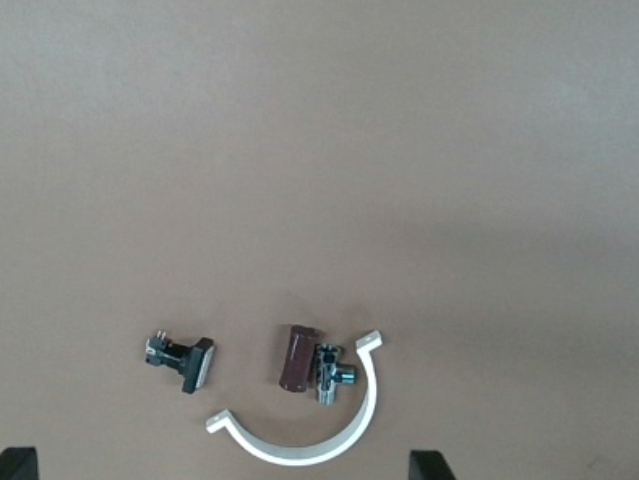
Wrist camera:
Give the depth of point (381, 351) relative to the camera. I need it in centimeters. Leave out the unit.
64.2
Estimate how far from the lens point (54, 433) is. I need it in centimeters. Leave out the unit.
64.1
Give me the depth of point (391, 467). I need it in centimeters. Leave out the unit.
66.6
